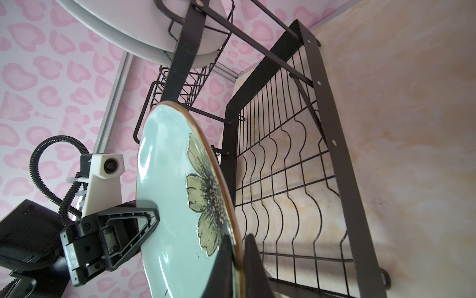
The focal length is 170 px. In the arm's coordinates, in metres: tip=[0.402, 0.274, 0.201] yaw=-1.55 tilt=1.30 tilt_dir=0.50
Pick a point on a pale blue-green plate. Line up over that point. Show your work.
Pale blue-green plate: pixel (181, 181)
Going straight down, the gripper lands at: (359, 253)
Offset right in the picture ~ -0.068 m
Offset up in the picture ~ 0.054 m
Picture right, in the arm's axes = (cos(yaw), sin(yaw)) = (cos(-1.55), sin(-1.55)) = (0.021, -1.000)
Picture up, in the arm's axes = (-sin(yaw), cos(yaw)) = (1.000, 0.021)
Move = offset right * picture right + offset up * picture up = -0.068 * (0.021, -1.000) + 0.054 * (1.000, 0.021) = (0.053, 0.069) m
Target = tip + move = (0.402, 0.274) + (0.053, 0.069) = (0.455, 0.343) m
Distance to move = sqrt(0.053**2 + 0.069**2) = 0.087 m
Lined up before moving (within 0.02 m)? 0.087 >= 0.02, so no
